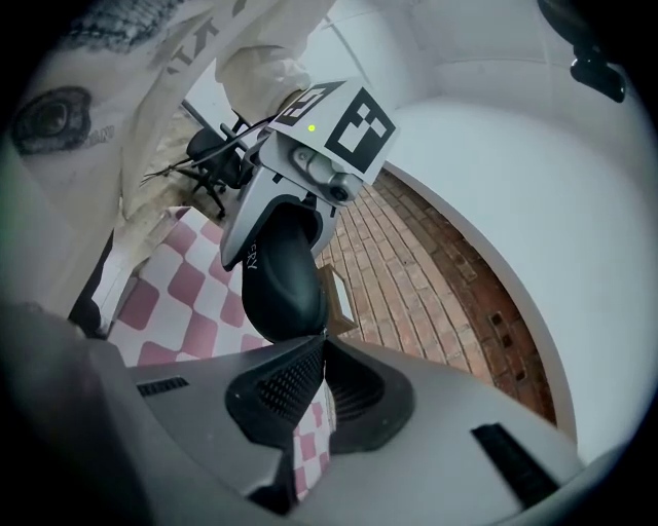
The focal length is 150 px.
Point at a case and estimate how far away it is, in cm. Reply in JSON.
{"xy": [281, 284], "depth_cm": 11.0}
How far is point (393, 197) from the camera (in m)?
0.844
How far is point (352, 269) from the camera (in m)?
0.721
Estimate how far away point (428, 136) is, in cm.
80.2
